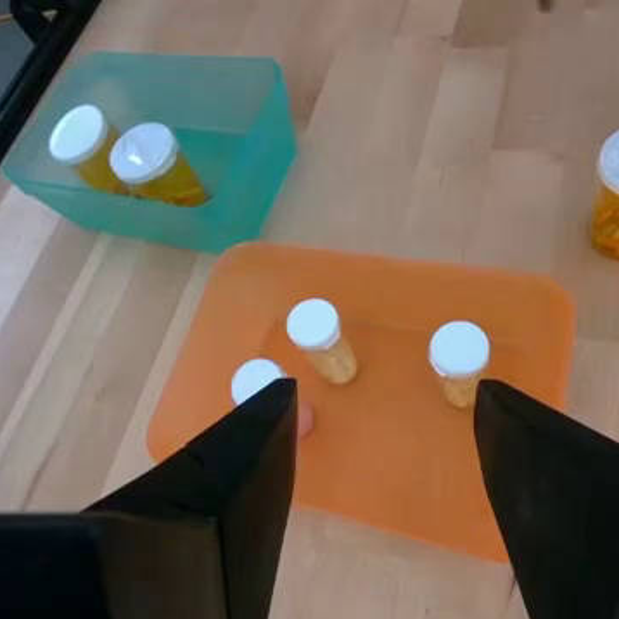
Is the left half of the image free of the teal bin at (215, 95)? no
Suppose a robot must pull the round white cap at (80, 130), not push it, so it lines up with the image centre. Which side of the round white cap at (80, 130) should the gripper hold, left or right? right
